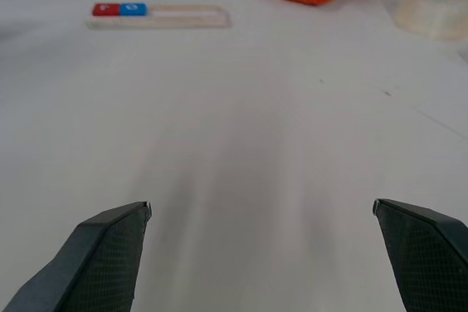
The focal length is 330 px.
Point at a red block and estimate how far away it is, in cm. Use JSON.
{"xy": [102, 8], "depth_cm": 40.7}
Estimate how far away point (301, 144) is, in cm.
25.6
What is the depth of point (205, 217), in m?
0.204
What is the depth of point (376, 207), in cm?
10.5
